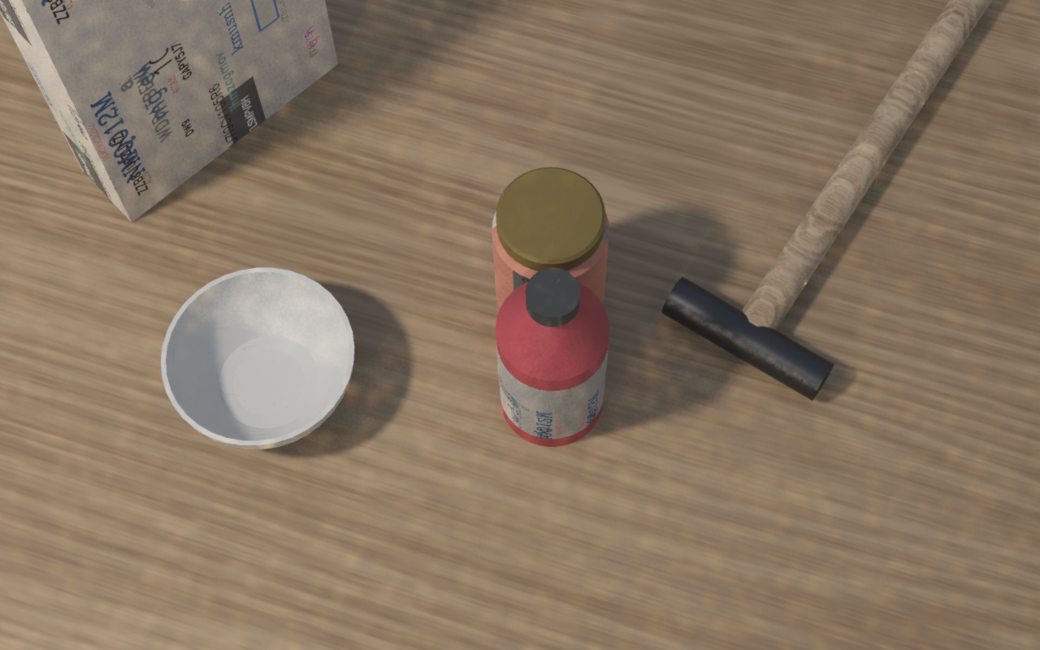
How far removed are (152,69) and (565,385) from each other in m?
0.316

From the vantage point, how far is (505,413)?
101.4 cm

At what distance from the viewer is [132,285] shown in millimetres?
1069

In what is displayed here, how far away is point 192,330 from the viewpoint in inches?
40.26

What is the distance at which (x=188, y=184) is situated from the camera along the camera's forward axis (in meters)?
1.100

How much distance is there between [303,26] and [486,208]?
0.169m

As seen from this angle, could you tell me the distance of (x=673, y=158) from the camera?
1.103 meters

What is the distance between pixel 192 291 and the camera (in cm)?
106.7

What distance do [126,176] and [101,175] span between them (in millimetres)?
17

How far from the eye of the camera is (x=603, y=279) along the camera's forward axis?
1006mm

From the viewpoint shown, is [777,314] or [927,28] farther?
[927,28]

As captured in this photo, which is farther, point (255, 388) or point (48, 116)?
point (48, 116)

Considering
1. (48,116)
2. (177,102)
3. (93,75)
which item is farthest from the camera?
(48,116)

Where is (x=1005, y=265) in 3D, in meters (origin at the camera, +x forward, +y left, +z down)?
(1.067, -0.317, -0.039)

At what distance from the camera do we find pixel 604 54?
1138 mm

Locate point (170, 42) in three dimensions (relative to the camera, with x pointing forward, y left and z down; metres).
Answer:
(0.979, 0.210, -0.169)

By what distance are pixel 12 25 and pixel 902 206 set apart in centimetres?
57.3
